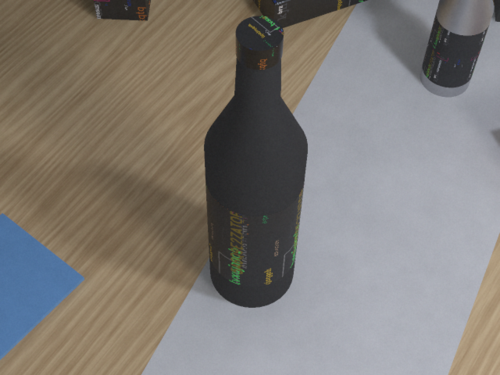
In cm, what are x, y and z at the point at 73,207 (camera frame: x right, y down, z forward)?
(-16.8, 1.9, 81.4)

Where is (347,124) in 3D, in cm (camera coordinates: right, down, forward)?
(9.9, -6.4, 87.5)

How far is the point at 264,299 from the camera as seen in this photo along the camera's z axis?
74.7 cm

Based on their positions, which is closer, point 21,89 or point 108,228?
point 108,228

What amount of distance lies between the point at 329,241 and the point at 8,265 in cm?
29.3

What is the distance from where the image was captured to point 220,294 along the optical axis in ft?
2.500

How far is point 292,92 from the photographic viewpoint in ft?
2.950

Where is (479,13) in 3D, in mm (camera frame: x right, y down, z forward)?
(216, -164, 806)

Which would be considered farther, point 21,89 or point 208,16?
point 208,16

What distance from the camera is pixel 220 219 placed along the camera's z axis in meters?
0.656

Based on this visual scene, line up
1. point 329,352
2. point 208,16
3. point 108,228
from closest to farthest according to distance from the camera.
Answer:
point 329,352
point 108,228
point 208,16

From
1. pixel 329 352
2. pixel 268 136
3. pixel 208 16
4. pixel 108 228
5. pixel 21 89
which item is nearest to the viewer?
pixel 268 136

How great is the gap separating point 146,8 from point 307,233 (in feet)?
1.063

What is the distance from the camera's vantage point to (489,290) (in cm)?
77.0

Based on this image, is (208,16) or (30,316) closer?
(30,316)

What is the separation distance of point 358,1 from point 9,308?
51.2cm

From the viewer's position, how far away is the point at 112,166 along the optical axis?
33.13 inches

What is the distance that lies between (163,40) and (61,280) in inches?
12.21

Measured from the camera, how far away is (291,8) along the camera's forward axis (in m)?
0.932

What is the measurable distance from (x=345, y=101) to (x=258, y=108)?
0.343 m

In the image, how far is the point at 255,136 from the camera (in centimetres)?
58.1

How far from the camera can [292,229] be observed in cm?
67.6

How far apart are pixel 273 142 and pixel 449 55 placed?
13.17 inches
